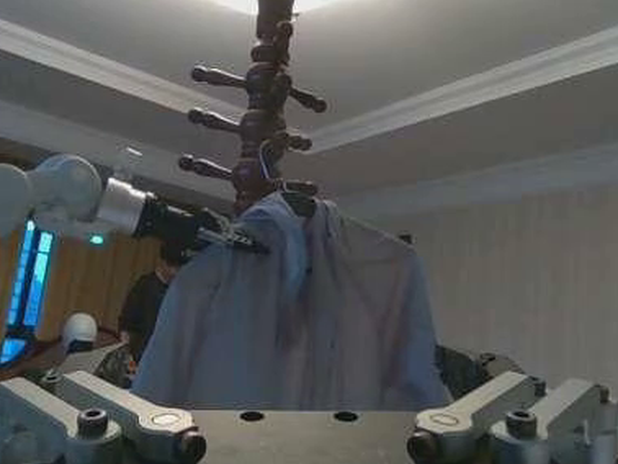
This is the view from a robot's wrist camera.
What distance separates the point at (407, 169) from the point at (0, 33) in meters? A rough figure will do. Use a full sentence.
The distance separating the point at (407, 169) and the point at (0, 33) is roughly 2.9 m.
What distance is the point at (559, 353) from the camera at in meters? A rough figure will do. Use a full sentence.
In this image, the depth of the point at (559, 353) is roughly 3.9 m.
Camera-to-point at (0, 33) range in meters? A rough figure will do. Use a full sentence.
The estimated depth of the point at (0, 33) from the camera is 3.4 m.
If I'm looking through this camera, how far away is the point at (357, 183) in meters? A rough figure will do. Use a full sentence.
The distance between the camera and the point at (357, 183) comes out to 5.3 m.
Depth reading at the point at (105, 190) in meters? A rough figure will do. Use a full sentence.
The distance between the camera and the point at (105, 190) comes out to 0.8 m.
